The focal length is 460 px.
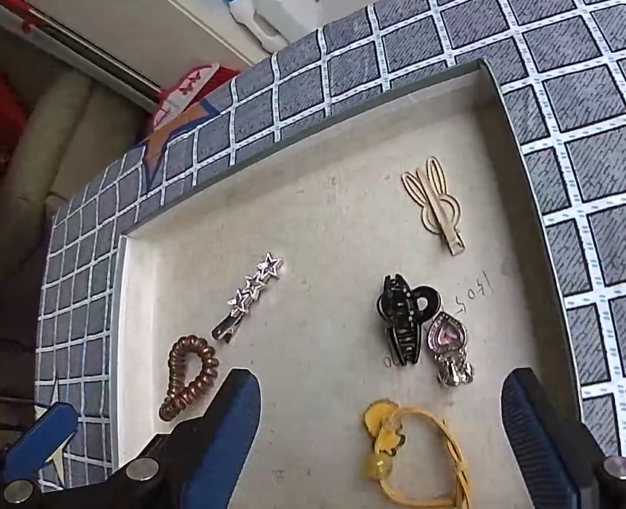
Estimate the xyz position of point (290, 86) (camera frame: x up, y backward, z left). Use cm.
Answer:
(12.0, -31.3, 1.9)

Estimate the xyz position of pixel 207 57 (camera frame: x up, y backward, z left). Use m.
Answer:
(0.534, -1.152, 0.302)

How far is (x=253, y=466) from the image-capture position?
0.241m

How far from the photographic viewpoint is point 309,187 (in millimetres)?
273

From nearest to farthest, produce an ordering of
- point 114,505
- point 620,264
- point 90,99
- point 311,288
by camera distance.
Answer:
1. point 114,505
2. point 620,264
3. point 311,288
4. point 90,99

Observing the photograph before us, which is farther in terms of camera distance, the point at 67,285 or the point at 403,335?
the point at 67,285

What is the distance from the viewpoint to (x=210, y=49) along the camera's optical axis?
1127 mm

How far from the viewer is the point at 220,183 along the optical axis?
0.284m

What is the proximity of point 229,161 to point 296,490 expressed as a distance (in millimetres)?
231

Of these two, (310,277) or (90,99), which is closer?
(310,277)

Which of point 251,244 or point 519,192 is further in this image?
point 251,244

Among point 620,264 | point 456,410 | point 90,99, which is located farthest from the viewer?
point 90,99

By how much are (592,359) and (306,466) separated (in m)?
0.150

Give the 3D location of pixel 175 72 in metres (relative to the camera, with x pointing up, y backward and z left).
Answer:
(0.497, -1.158, 0.394)

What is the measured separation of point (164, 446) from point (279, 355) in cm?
16.5

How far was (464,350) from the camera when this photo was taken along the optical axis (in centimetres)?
18.4

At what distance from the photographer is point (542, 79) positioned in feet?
0.663

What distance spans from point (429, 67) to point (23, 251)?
1.362 meters

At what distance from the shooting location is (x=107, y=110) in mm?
1251

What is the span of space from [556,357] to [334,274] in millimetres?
122

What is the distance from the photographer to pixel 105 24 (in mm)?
954

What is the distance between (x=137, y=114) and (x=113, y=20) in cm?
45.6

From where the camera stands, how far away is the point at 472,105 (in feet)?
0.713
